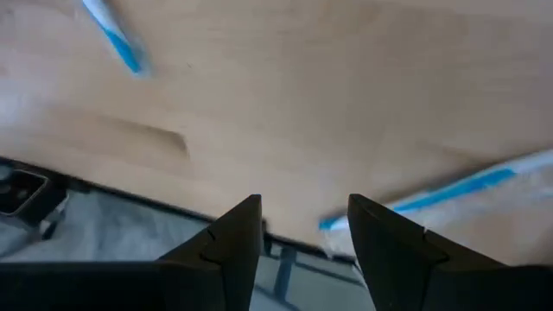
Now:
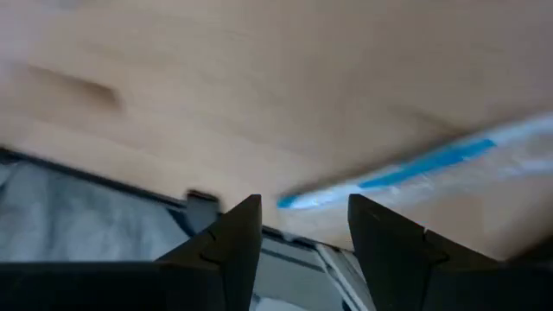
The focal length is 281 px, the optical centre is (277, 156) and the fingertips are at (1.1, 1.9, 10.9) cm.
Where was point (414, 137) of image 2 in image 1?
[442, 168]
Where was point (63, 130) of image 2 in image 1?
[129, 165]
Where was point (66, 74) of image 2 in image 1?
[138, 123]
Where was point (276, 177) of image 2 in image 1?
[315, 202]
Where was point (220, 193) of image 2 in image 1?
[267, 217]
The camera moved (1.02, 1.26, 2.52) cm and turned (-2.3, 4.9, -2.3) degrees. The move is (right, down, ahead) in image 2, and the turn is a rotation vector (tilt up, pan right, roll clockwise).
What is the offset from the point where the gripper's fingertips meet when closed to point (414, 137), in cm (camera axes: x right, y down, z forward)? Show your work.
In image 1: (442, 168)
Lens distortion: small
Corrected for the turn = (442, 168) rotated by (2.3, -4.9, 2.3) degrees = (411, 162)
Disparity in y = 162 − 137 = 25 px
Pixels from centre = 162 − 156 = 6 px
Depth = (focal length × move down − pixels from centre × move ahead) / disparity = (281 × 1.26 − 6 × 2.52) / 25 = (354.06 − 15.12) / 25 = 338.94 / 25 = 13.6 cm
Right of the camera = (x − centre x) × depth / focal length = (414 − 277) × 13.6 / 281 = 6.6 cm
Down from the camera = (y − centre y) × depth / focal length = (137 − 156) × 13.6 / 281 = -0.9 cm
Offset = (right, down, depth) − fingertips = (6.6, -0.9, 13.6) − (1.1, 1.9, 10.9) = (5.5, -2.8, 2.7) cm
If I closed now, would that point be between the fingertips? no
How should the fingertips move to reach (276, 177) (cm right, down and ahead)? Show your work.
In image 1: (315, 202)
Lens distortion: small
Corrected for the turn = (315, 202) rotated by (2.3, -4.9, 2.3) degrees = (289, 191)
Disparity in y = 191 − 177 = 14 px
Pixels from centre = 191 − 156 = 35 px
Depth = (focal length × move down − pixels from centre × move ahead) / disparity = (281 × 1.26 − 35 × 2.52) / 14 = (354.06 − 88.2) / 14 = 265.86 / 14 = 19.0 cm
Right of the camera = (x − centre x) × depth / focal length = (276 − 277) × 19.0 / 281 = -0.1 cm
Down from the camera = (y − centre y) × depth / focal length = (177 − 156) × 19.0 / 281 = 1.4 cm
Offset = (right, down, depth) − fingertips = (-0.1, 1.4, 19.0) − (1.1, 1.9, 10.9) = (-1.2, -0.5, 8.1) cm
If I closed now, would that point be between the fingertips? no
